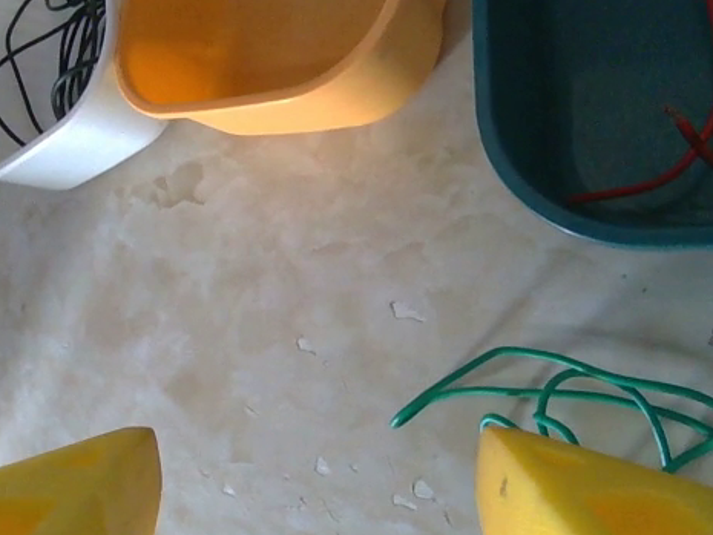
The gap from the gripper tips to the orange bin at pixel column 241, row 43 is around 29 cm.
